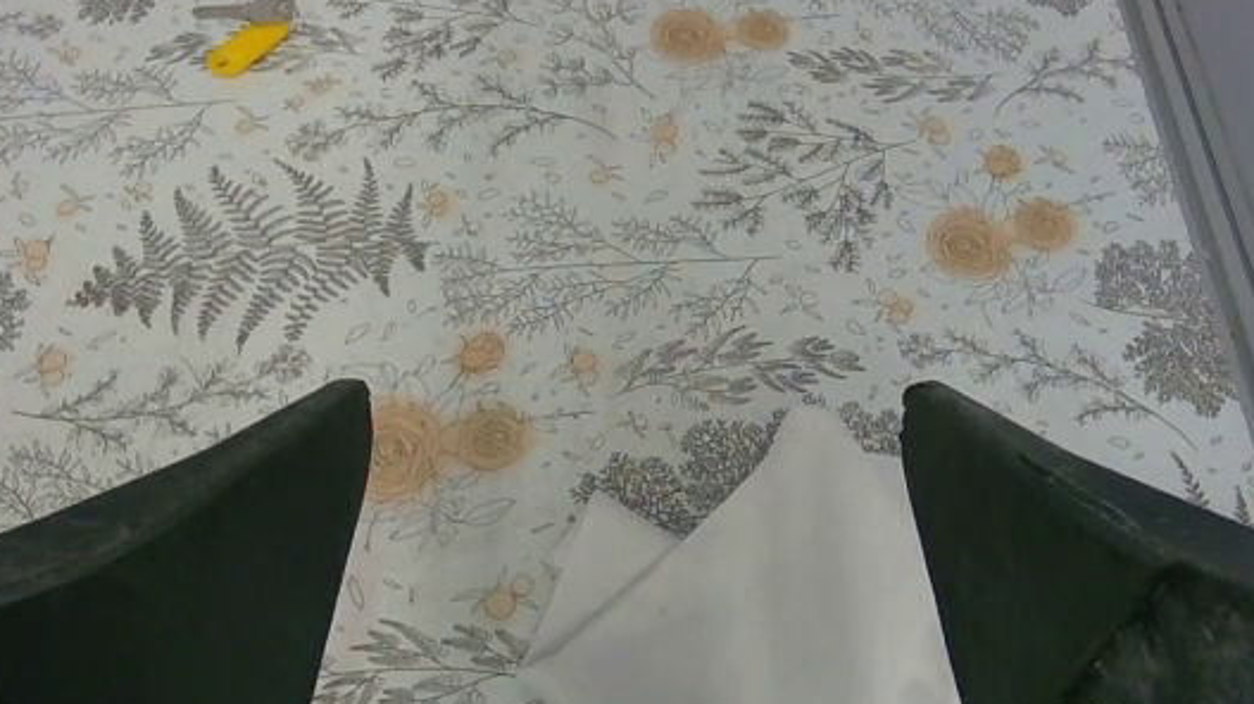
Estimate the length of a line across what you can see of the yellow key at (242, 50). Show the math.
Real size ≈ 4.4 cm
Endpoints: (212, 73), (281, 22)
Size in pixels = √((281 − 212)² + (73 − 22)²) = 86 px
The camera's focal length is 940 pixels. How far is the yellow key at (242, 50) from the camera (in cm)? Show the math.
Depth = focal length × real size / size in pixels = 940 × 4.4 / 86 = 48.1 cm
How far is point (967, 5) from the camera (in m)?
0.512
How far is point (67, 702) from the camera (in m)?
0.072
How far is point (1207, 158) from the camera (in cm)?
46.9
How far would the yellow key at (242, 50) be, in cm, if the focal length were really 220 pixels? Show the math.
Depth = focal length × real size / size in pixels = 220 × 4.4 / 86 = 11.3 cm
